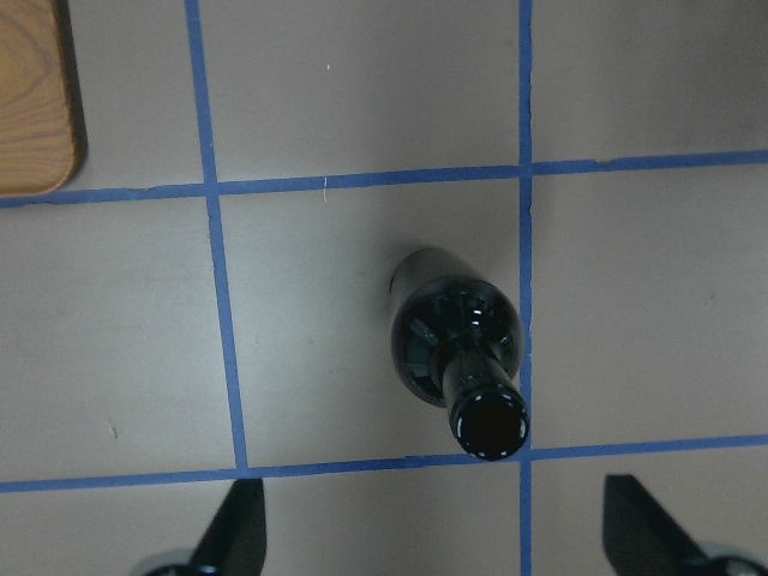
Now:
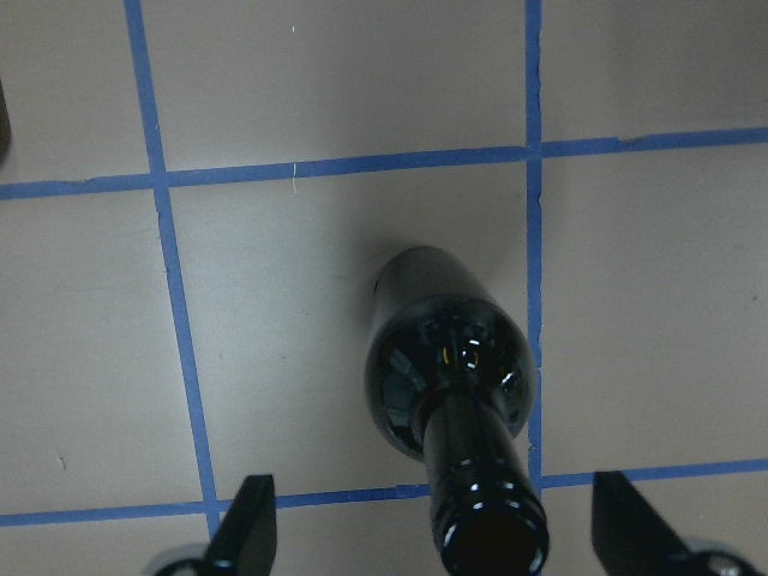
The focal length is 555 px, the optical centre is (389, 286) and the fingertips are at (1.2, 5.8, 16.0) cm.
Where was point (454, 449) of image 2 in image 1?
[463, 372]
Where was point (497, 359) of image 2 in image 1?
[495, 325]
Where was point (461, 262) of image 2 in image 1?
[463, 262]
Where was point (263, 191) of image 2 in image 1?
[298, 199]
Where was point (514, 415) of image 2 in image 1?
[506, 369]
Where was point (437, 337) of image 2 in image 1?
[447, 307]
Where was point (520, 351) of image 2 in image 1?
[513, 323]
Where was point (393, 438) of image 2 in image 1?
[415, 388]
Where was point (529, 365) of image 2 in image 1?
[520, 336]
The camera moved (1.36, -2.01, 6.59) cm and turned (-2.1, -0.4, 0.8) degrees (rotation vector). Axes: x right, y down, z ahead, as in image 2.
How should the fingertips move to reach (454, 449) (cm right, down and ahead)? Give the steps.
Match in image 1: (463, 372)
Lens distortion: small
With the camera's turn undone = (463, 372) rotated by (2.1, 0.4, -0.8) degrees = (468, 350)
Disparity in y = 350 − 449 = -99 px
Pixels from centre = 350 − 286 = 64 px
Depth = (focal length × move down − pixels from centre × move ahead) / disparity = (555 × (-2.01) − 64 × 6.59) / (-99) = (-1115.55 − 421.76) / (-99) = -1537.31 / (-99) = 15.5 cm
Right of the camera = (x − centre x) × depth / focal length = (454 − 389) × 15.5 / 555 = 1.8 cm
Down from the camera = (y − centre y) × depth / focal length = (449 − 286) × 15.5 / 555 = 4.6 cm
Offset = (right, down, depth) − fingertips = (1.8, 4.6, 15.5) − (1.2, 5.8, 16.0) = (0.6, -1.2, -0.5) cm
Would closing now pinch that exact spot? maybe
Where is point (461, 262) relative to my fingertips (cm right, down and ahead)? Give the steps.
Match in image 1: (463, 262)
Lens distortion: small
With the camera's turn undone = (463, 262) rotated by (2.1, 0.4, -0.8) degrees = (467, 240)
Disparity in y = 240 − 262 = -22 px
Pixels from centre = 240 − 286 = -46 px
Depth = (focal length × move down − pixels from centre × move ahead) / disparity = (555 × (-2.01) − (-46) × 6.59) / (-22) = (-1115.55 − (-303.14)) / (-22) = -812.41 / (-22) = 36.9 cm
Right of the camera = (x − centre x) × depth / focal length = (461 − 389) × 36.9 / 555 = 4.8 cm
Down from the camera = (y − centre y) × depth / focal length = (262 − 286) × 36.9 / 555 = -1.6 cm
Offset = (right, down, depth) − fingertips = (4.8, -1.6, 36.9) − (1.2, 5.8, 16.0) = (3.6, -7.4, 20.9) cm
Would closing now pinch that exact spot? no
